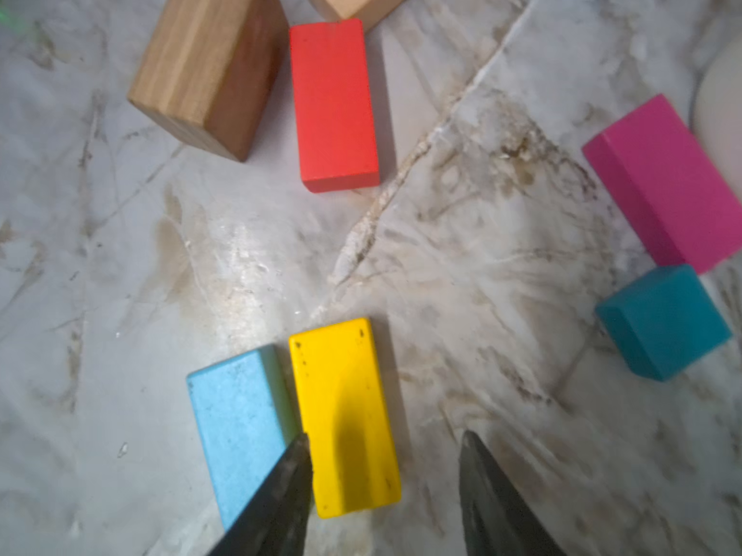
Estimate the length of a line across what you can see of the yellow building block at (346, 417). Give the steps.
Real size ~ 3.0 cm
Endpoints: (302, 425), (386, 410)
Apparent size = sqrt((386 - 302)**2 + (425 - 410)**2) = 85 px
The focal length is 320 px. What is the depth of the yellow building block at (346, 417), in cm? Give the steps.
Depth = focal length * real size / apparent size = 320 * 3.0 / 85 = 11.3 cm
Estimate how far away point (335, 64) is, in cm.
12.4
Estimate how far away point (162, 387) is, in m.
0.13
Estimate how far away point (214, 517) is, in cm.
12.3
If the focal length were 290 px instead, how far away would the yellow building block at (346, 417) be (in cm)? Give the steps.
Depth = focal length * real size / apparent size = 290 * 3.0 / 85 = 10.2 cm
